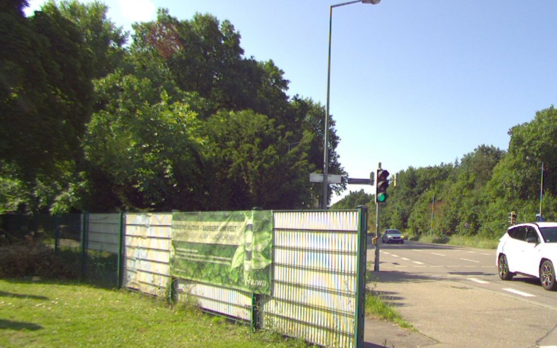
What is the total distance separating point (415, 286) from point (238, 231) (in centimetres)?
686

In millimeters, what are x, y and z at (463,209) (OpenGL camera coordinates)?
(26393, -4823, -72451)

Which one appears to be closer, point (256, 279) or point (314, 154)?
point (256, 279)

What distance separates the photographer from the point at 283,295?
20.4ft

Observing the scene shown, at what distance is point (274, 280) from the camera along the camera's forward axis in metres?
6.44

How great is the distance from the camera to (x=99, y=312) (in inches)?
297

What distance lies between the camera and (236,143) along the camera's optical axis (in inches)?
671

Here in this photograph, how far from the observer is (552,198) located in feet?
168

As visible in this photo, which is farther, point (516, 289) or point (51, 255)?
point (51, 255)

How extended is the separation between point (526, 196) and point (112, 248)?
213 ft

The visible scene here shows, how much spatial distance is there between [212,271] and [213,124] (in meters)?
9.58

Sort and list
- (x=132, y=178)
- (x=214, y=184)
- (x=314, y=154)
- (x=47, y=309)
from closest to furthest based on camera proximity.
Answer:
(x=47, y=309), (x=214, y=184), (x=132, y=178), (x=314, y=154)

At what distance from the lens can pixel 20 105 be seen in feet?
48.3

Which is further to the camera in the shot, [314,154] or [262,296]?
[314,154]

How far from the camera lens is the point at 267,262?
6.49m

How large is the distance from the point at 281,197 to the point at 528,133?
1934 inches

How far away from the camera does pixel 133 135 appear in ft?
55.4

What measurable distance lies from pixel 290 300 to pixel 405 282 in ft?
25.4

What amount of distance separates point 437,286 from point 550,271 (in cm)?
274

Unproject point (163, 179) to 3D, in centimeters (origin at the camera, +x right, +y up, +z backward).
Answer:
(-328, -19, -1610)

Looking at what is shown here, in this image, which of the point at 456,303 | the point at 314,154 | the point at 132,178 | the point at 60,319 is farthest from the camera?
the point at 314,154

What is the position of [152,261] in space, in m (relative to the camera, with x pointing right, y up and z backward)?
(-2.19, -1.50, -9.60)

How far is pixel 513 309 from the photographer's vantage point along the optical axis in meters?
8.65
